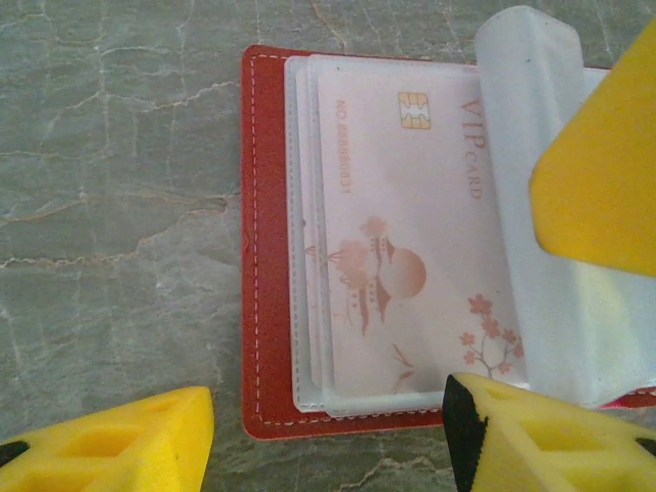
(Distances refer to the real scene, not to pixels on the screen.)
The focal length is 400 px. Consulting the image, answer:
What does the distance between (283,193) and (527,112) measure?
0.06 meters

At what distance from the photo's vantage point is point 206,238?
107mm

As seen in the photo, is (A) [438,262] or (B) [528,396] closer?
(B) [528,396]

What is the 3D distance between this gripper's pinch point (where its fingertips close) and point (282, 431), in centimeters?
1.4

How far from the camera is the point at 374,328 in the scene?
9.8cm

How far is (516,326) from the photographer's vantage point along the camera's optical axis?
4.08 inches

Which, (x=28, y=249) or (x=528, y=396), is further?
(x=28, y=249)

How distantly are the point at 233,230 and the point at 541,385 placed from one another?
3.41 inches

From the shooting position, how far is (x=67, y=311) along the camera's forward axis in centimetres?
9.9

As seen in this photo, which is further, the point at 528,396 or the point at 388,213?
the point at 388,213

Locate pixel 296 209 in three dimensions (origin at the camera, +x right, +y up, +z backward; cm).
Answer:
(-0.7, 1.0, -10.7)

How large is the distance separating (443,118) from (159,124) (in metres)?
0.08

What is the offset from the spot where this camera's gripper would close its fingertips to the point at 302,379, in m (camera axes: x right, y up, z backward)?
(-0.006, 0.002, -0.005)

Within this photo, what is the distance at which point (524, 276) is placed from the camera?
10.1cm

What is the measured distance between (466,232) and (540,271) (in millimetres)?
20

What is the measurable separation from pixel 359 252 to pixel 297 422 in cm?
4.4

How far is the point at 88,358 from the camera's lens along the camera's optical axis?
0.10 metres

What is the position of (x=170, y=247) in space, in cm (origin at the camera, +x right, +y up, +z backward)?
(-4.0, 0.0, -10.6)

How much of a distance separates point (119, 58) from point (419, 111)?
8.7 centimetres

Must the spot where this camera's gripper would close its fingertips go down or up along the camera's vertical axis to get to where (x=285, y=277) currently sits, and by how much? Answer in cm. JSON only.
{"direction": "up", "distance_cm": 2.7}

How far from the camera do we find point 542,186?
0.214 feet

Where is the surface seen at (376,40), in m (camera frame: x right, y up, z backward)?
(0.017, 0.066, -0.128)

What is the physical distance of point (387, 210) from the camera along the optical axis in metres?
0.10

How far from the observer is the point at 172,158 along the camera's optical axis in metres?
0.11

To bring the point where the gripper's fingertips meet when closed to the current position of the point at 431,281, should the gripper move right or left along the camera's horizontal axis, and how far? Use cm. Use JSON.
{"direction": "right", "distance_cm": 2.6}
